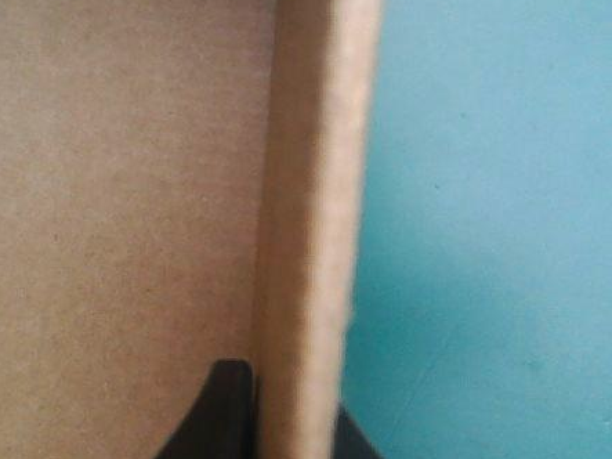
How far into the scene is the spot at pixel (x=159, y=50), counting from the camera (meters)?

It's about 0.150 m away.

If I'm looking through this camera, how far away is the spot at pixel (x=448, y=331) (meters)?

The spot at pixel (x=448, y=331) sits about 0.160 m away.

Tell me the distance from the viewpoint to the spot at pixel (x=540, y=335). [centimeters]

The camera is 16.0 cm from the spot at pixel (x=540, y=335).

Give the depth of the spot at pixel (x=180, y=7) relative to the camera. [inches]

5.9 in.

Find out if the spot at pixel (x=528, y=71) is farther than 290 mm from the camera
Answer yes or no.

No.

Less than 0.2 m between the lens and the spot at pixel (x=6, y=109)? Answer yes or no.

Yes.

